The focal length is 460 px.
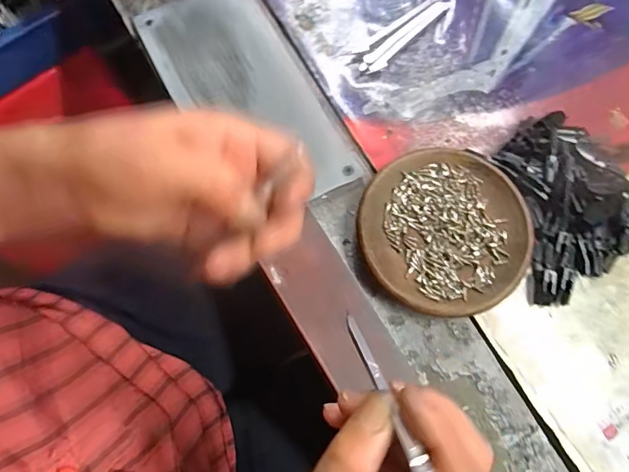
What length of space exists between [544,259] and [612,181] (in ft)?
0.240

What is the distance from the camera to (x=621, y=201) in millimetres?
314

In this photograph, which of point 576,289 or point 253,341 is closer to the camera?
point 576,289

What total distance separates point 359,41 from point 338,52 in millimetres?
19

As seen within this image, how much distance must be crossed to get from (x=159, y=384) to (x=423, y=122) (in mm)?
286

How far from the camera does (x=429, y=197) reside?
1.057 feet

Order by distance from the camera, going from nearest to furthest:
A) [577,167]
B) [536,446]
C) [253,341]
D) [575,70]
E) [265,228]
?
[265,228] → [536,446] → [577,167] → [575,70] → [253,341]

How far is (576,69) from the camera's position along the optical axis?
35.5cm

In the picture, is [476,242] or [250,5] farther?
[250,5]

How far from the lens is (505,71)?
1.167 ft

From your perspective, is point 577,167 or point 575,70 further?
point 575,70

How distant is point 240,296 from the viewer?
0.467 meters

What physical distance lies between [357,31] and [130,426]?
13.23 inches

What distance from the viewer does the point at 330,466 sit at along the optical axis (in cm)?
18.6

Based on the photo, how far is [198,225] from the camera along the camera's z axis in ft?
0.805

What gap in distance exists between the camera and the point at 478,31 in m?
0.369

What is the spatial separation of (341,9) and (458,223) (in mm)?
197

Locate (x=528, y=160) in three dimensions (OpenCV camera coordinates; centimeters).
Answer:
(15.1, -5.3, 32.5)

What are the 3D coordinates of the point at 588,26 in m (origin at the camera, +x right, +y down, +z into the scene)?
(0.216, -0.165, 0.363)

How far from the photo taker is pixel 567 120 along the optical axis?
0.341 metres

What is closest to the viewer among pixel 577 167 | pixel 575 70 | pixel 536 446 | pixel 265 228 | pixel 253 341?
pixel 265 228

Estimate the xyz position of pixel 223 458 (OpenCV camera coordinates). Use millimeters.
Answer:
(-72, 174, 361)

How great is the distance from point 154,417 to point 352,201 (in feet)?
0.679
